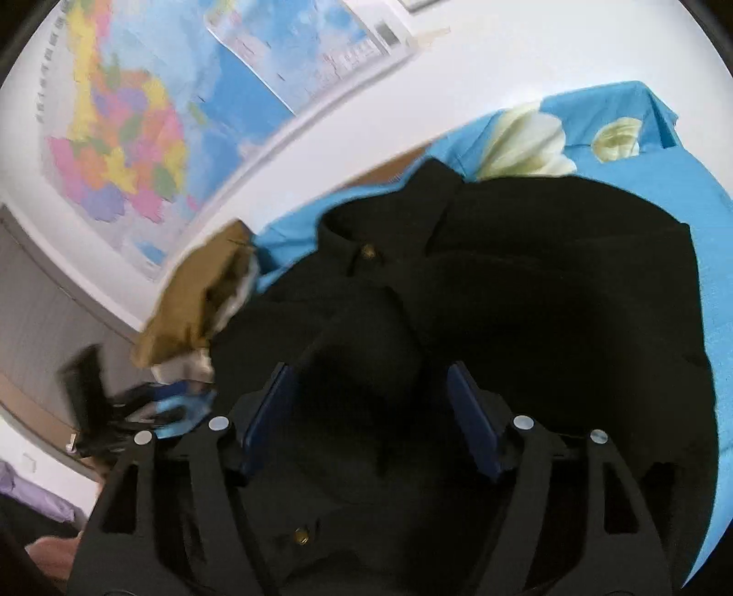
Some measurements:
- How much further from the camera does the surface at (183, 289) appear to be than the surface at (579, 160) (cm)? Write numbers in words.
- eighteen centimetres
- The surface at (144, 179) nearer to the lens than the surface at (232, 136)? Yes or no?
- no
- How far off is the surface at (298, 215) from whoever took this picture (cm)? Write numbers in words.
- thirty-nine centimetres
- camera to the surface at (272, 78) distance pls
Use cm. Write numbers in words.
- twenty-five centimetres
